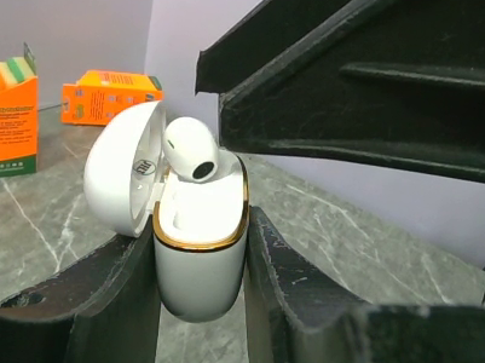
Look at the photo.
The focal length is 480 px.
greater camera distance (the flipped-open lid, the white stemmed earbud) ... The white stemmed earbud.
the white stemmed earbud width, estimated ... 1.5 cm.
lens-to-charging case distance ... 11.3 cm.
